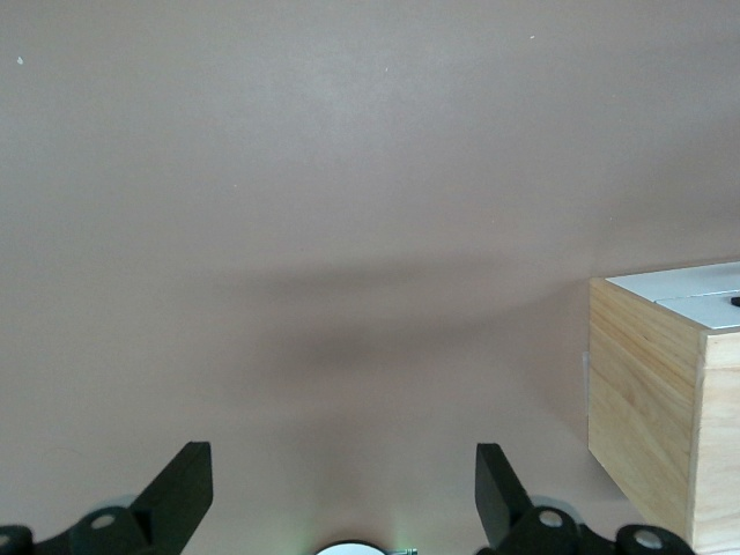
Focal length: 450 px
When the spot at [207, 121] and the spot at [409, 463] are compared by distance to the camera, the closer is the spot at [207, 121].
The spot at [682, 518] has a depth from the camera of 0.444 m.
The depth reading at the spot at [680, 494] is 0.442 m.
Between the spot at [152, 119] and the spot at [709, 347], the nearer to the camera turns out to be the spot at [709, 347].
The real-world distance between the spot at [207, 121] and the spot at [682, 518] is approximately 0.655 m.
